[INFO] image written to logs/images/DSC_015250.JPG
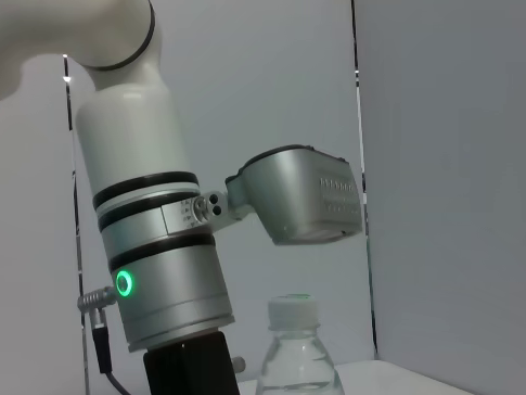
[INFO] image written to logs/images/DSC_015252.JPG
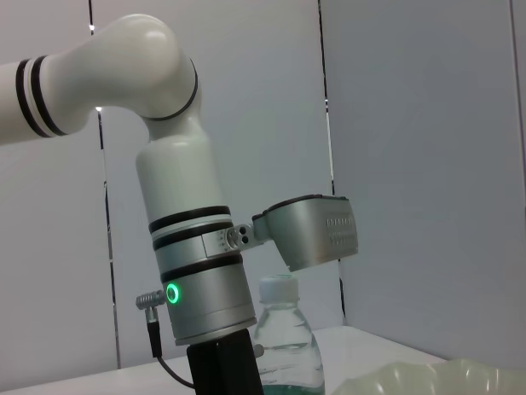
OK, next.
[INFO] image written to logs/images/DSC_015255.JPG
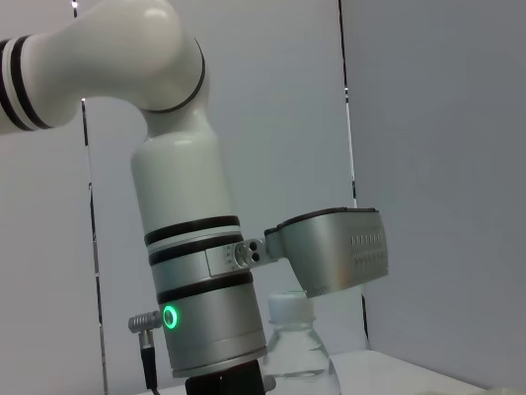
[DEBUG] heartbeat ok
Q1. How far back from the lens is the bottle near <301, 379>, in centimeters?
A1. 40.4 centimetres

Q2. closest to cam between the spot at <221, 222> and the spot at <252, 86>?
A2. The spot at <221, 222>

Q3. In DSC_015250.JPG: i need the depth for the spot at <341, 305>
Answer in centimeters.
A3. 95.2 centimetres

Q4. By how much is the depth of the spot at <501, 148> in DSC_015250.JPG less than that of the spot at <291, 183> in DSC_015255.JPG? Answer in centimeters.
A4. 21.9 centimetres

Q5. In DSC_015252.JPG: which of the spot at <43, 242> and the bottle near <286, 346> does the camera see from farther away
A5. The spot at <43, 242>

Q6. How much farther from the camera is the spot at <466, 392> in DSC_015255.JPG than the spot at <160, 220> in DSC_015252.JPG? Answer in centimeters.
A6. 38.0 centimetres

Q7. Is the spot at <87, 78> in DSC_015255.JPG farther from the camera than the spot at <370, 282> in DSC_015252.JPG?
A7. No

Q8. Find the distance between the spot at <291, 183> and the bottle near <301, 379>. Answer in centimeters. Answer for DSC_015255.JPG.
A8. 55.4 centimetres

